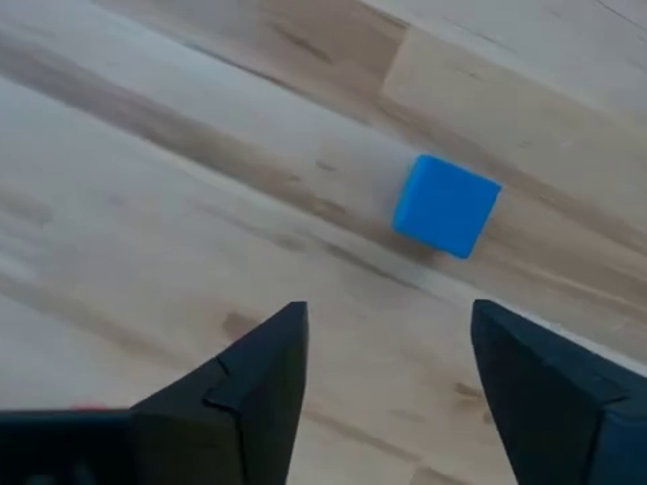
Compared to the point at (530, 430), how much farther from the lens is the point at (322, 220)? roughly 12.1 cm
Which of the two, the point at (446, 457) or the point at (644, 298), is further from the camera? the point at (446, 457)
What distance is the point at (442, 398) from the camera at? roughly 20.7 cm
